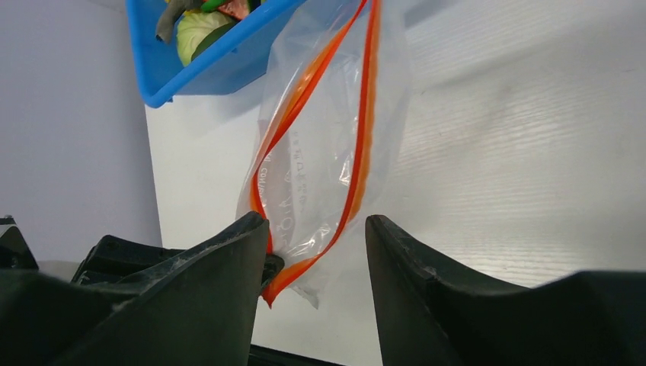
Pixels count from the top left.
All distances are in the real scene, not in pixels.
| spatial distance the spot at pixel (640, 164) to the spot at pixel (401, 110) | 7.6 inches. |
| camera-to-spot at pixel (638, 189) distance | 9.4 inches. |
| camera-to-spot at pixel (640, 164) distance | 9.3 inches. |
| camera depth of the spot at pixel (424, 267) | 3.3 inches. |
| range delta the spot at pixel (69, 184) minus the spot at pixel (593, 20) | 14.8 inches. |
